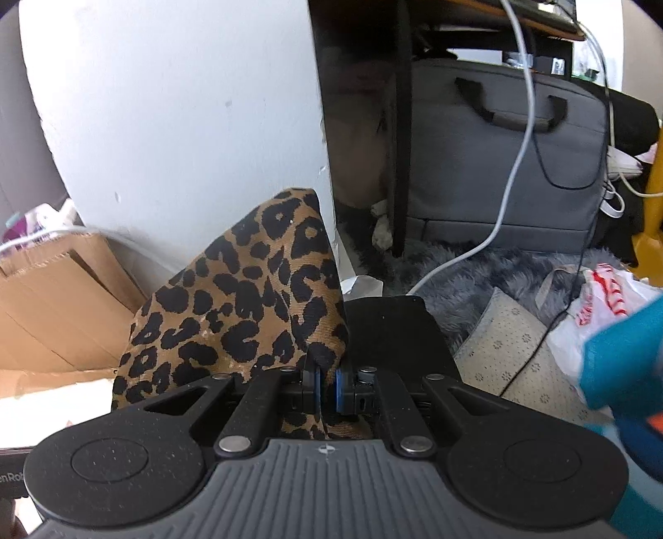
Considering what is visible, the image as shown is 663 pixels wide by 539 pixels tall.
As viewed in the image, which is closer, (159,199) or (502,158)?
(159,199)

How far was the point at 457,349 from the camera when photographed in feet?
1.05

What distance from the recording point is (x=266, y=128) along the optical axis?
0.22 metres

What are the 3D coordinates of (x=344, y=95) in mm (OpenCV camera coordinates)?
(24, -298, 466)

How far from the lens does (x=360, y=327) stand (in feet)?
0.94

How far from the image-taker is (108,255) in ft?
0.73

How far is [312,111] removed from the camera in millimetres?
218

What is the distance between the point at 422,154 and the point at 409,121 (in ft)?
0.24

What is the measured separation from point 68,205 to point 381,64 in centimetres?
50.2

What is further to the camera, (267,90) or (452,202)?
(452,202)

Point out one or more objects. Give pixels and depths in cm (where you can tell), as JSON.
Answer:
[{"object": "garment", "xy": [256, 299]}, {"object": "grey bag", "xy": [497, 158], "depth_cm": 37.8}]

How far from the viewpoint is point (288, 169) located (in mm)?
245

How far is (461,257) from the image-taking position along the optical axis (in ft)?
1.28

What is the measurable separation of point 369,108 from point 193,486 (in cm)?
51.7

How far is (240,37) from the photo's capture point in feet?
0.55

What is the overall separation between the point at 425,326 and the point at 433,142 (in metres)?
0.26

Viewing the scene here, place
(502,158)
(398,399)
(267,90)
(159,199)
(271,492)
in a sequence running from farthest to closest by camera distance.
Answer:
(502,158), (159,199), (267,90), (398,399), (271,492)

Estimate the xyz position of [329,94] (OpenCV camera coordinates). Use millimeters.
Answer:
(-3, -307, 477)
